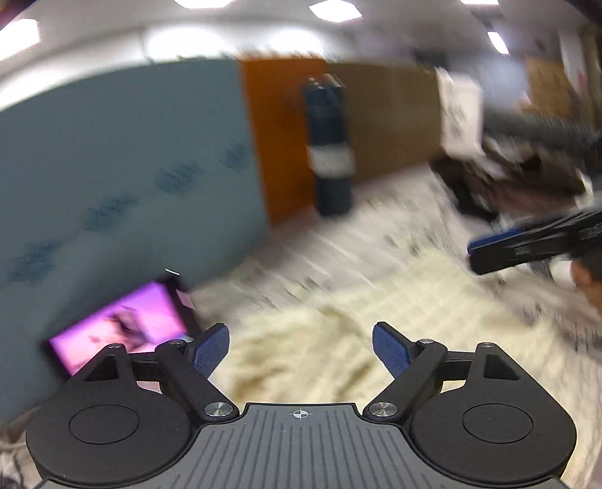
Give me the depth of the lit phone @ (119, 331). In mm, please.
About 208 mm
From this vantage point, how far off is point (164, 153)? In mm, please.
About 247 mm
Could you estimate how far the blue panel @ (124, 181) is from the camera? In mm, please.
About 217 mm
